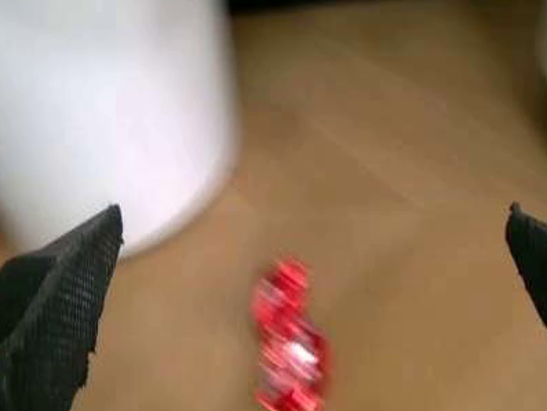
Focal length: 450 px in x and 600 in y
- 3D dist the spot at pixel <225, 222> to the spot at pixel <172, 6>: 19.8cm
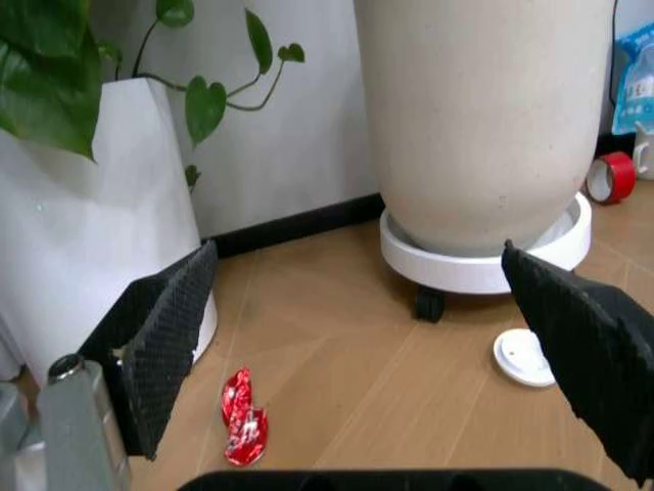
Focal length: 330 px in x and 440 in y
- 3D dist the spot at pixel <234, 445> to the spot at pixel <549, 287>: 46.4cm
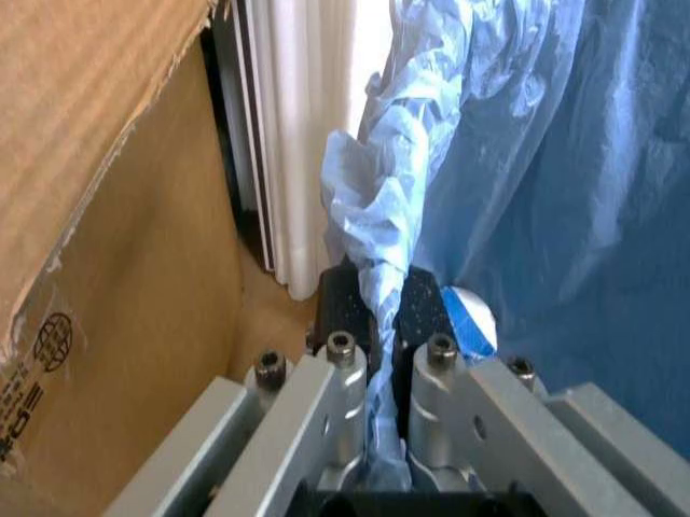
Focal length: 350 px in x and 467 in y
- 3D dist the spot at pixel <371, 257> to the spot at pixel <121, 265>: 22.9cm
